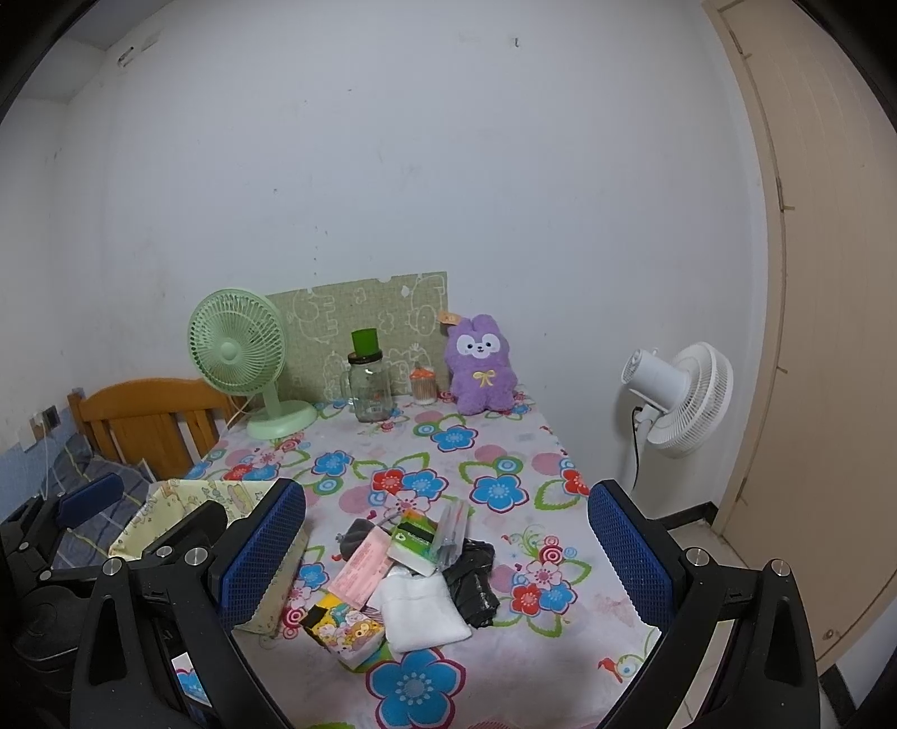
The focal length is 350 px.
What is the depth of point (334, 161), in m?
0.64
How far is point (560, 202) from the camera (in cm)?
69.0
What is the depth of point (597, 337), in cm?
81.0
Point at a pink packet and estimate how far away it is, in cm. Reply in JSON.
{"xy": [365, 568], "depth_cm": 31.1}
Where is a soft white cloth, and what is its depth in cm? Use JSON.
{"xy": [419, 611], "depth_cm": 26.9}
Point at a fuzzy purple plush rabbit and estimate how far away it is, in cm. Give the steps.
Position in the image: (484, 381)
Edges: (451, 370), (508, 359)
Size in pixels = √((508 − 451)² + (370 − 359)²) = 58 px
Physical size ≈ 12.3 cm
Distance = focal length × physical size / size in pixels = 350 × 12.3 / 58 = 74.2 cm
